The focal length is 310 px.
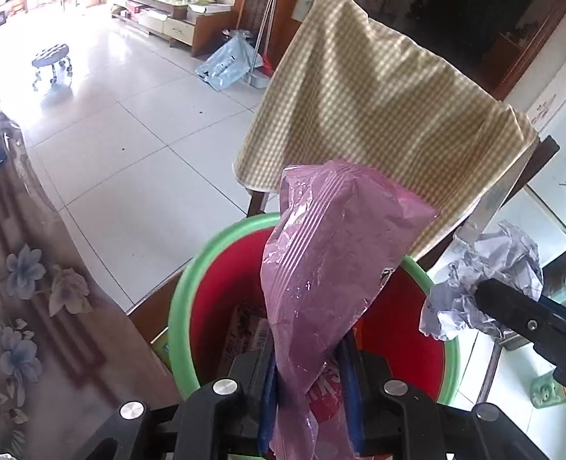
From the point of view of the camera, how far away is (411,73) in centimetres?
36.9

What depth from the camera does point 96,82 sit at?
168.7 centimetres

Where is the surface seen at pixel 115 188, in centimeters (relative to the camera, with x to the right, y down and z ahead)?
(-74.8, -19.8, 120.9)

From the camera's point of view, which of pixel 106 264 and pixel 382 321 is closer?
pixel 382 321

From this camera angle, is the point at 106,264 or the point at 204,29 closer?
the point at 106,264

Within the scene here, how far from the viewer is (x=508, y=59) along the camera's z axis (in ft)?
5.251

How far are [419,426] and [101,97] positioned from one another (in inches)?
84.93

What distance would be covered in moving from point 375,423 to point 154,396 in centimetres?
21.4

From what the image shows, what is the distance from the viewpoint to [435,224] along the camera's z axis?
0.424 metres

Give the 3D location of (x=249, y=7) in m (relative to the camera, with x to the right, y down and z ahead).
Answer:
(-0.290, -1.694, 1.858)

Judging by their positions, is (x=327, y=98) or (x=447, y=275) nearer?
(x=447, y=275)

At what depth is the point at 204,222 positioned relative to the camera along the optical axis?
1.215 meters

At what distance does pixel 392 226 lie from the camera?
0.099m

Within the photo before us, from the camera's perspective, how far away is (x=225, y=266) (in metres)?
0.264

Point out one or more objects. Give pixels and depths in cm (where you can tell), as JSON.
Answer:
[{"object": "red bucket", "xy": [402, 343], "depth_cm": 29.9}, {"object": "pink plastic wrapper", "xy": [320, 288], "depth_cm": 9.2}, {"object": "yellow checked cloth", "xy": [380, 110], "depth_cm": 41.8}, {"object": "floral tablecloth", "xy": [13, 298]}, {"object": "crumpled paper ball", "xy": [463, 294], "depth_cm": 14.2}]

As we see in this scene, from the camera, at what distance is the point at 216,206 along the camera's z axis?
1.279m

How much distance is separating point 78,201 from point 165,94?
939mm

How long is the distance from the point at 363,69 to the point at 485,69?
7.612ft
